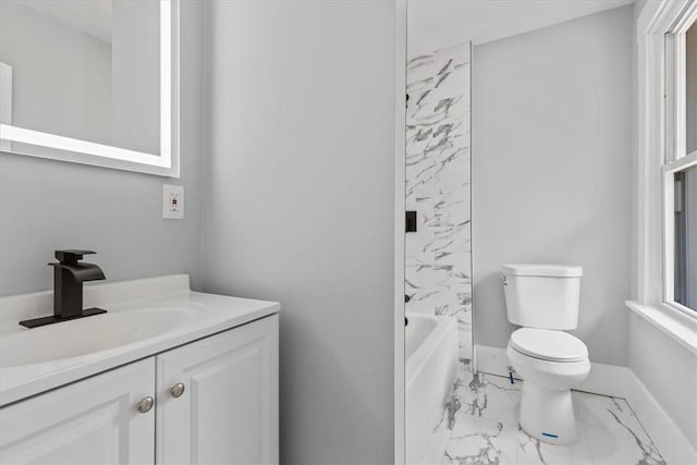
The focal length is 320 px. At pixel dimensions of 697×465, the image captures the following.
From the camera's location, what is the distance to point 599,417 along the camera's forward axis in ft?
4.60

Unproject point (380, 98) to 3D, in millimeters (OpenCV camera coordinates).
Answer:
(86, -358, 853)

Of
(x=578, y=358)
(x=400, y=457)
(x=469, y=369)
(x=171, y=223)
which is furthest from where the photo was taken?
(x=469, y=369)

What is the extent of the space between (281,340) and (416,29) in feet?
4.98

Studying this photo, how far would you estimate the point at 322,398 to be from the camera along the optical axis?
94 cm

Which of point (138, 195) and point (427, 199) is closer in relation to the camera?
point (138, 195)

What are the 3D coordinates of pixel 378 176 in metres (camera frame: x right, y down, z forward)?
(0.08, -0.15, 0.86)

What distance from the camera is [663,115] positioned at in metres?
1.25

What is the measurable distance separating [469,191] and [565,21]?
0.87 metres

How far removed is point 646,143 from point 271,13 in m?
1.53

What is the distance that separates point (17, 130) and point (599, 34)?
213 cm

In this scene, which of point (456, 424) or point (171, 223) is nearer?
point (171, 223)

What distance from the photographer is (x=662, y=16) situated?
1.22m

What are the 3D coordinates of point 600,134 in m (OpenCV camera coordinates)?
(1.13, -0.44, 1.43)

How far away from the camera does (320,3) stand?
937 millimetres

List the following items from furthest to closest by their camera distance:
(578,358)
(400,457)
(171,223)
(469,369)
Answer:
1. (469,369)
2. (578,358)
3. (171,223)
4. (400,457)

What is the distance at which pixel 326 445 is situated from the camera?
933 millimetres

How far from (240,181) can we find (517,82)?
1.45 meters

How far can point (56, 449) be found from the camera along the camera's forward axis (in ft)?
1.56

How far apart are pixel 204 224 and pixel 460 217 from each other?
1299mm

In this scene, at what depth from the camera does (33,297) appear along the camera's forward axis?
778 millimetres

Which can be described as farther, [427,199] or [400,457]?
[427,199]

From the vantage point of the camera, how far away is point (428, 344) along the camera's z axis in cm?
146
